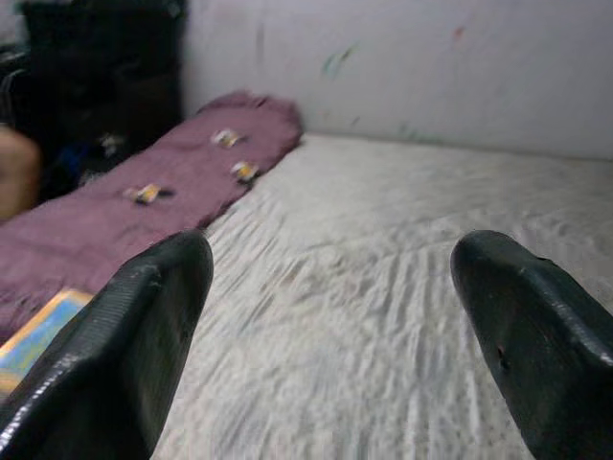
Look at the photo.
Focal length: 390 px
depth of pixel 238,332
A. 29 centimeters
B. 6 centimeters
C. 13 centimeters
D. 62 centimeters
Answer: D
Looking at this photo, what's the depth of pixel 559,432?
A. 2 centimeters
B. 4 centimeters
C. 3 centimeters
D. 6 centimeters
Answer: D
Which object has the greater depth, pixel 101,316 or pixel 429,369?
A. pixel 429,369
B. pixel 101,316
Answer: A
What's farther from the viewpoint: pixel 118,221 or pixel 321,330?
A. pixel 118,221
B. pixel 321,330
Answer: A
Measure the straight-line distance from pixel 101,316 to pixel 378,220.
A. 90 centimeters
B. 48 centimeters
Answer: A
